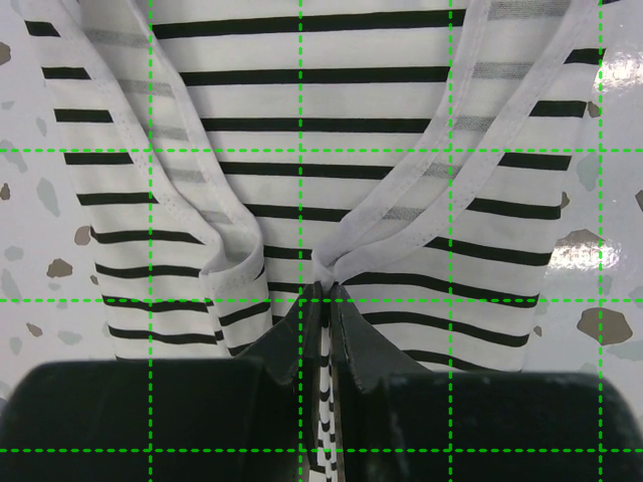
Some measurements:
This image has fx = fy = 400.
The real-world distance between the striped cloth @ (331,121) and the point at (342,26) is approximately 3.4 centimeters.
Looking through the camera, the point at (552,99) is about 13.6 centimeters away.
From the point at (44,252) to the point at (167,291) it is 7.6 centimeters.
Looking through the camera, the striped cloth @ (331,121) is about 15.7 centimeters away.
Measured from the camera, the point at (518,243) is 15.6 centimeters away.
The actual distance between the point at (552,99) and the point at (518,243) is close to 5.4 centimeters.
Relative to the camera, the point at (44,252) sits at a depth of 21.5 centimeters.
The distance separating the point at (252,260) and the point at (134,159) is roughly 7.0 centimeters.
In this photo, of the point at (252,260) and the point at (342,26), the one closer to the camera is the point at (342,26).
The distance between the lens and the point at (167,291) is 20.3 centimeters.
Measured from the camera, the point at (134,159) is 17.5 centimeters away.
